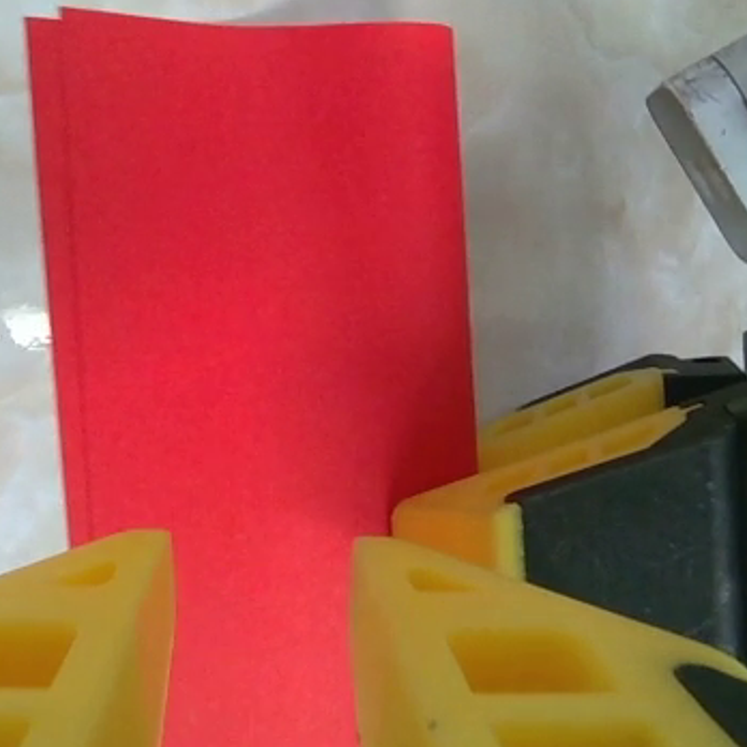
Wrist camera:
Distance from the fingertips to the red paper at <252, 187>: 9 cm.
